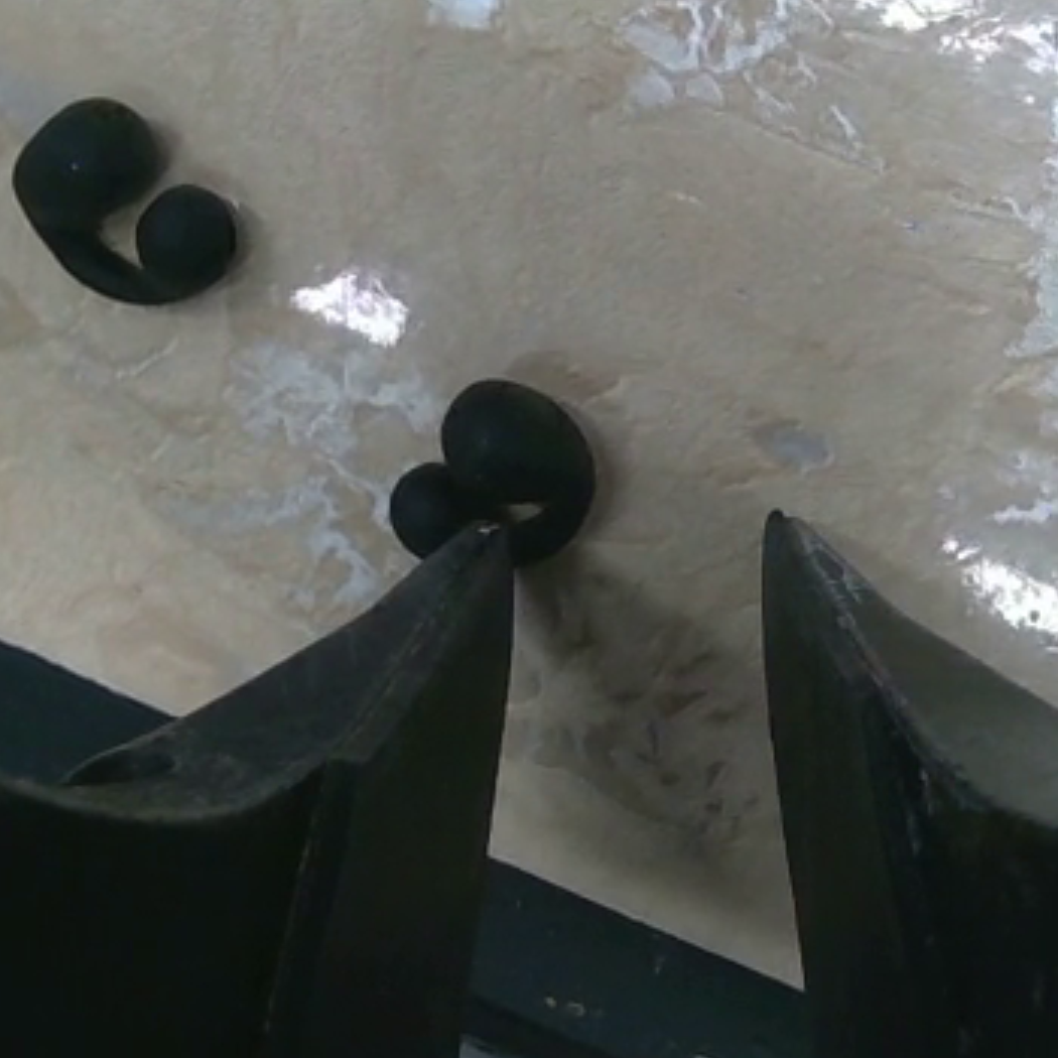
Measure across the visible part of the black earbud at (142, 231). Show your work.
True size ≈ 2.6 cm
Opposite edges: (41, 130), (201, 291)
Apparent size = √((201 − 41)² + (291 − 130)²) = 227 px
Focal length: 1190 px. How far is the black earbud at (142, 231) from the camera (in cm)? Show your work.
Distance = focal length × true size / apparent size = 1190 × 2.6 / 227 = 13.6 cm
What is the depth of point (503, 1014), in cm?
17.2
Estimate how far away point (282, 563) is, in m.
0.162
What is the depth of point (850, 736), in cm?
8.4
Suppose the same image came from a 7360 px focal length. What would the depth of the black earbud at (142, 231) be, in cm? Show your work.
Distance = focal length × true size / apparent size = 7360 × 2.6 / 227 = 84.3 cm
